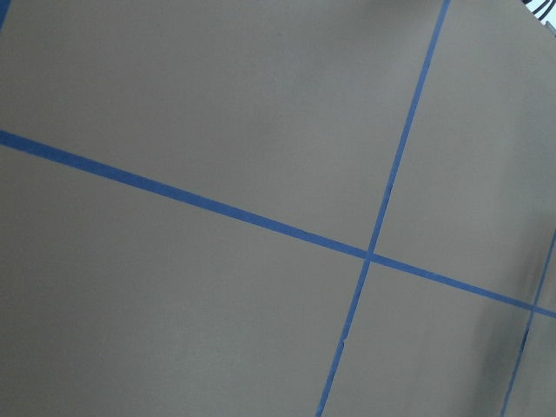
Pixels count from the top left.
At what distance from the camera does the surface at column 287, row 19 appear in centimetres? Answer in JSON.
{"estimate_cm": 38.5}
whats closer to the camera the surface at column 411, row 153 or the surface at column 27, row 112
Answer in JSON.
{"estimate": "surface at column 27, row 112"}
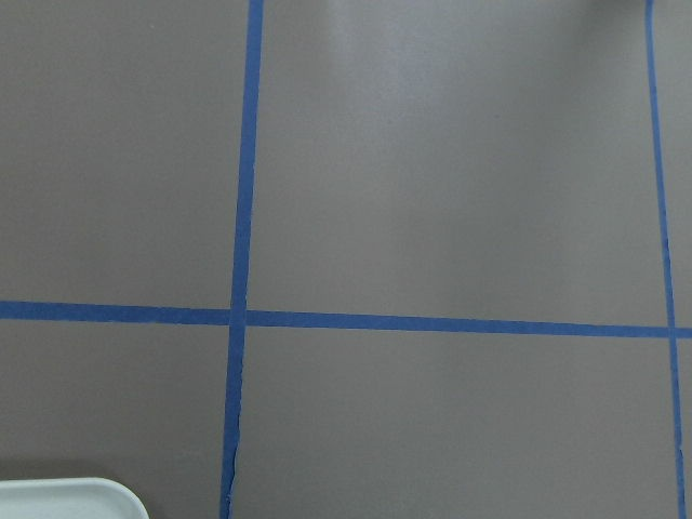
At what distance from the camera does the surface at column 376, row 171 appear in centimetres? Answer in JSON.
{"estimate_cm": 36.9}
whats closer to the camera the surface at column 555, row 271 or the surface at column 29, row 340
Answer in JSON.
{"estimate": "surface at column 29, row 340"}
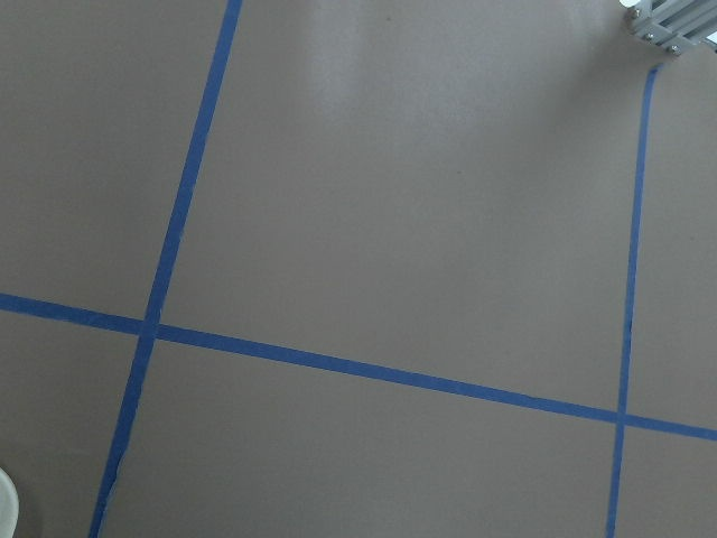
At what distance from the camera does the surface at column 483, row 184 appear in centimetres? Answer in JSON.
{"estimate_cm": 44.2}
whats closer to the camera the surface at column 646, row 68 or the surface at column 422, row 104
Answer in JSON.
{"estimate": "surface at column 422, row 104"}
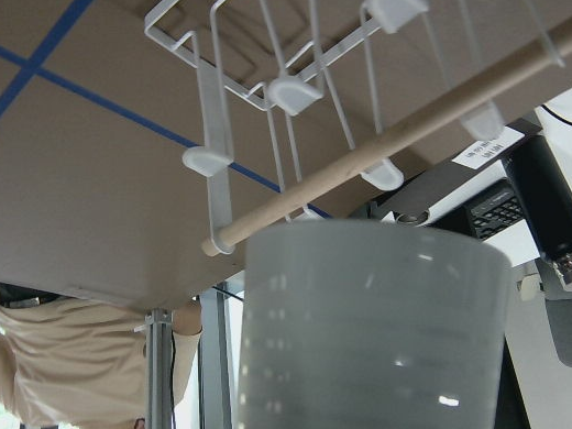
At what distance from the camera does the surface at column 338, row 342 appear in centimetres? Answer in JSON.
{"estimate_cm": 14.8}
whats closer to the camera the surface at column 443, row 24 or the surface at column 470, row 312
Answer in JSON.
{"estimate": "surface at column 470, row 312"}
